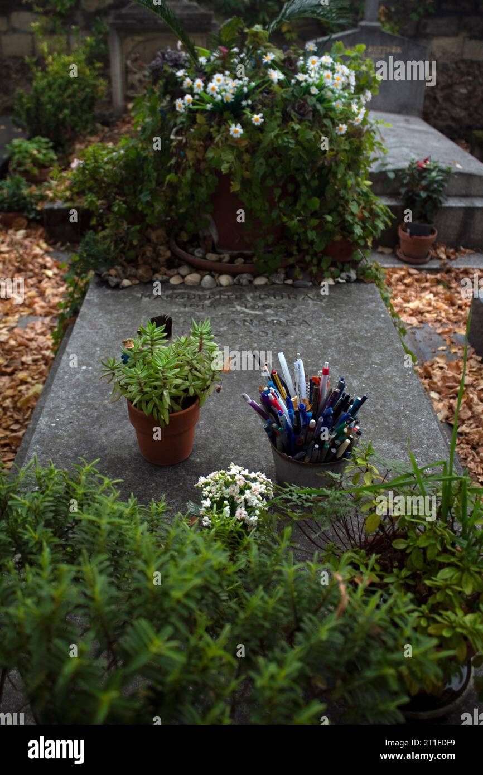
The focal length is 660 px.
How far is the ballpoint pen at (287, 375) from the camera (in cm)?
237.9
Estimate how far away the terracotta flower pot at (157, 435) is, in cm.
245.7
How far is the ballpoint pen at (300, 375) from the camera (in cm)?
235.7
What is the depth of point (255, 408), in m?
2.32
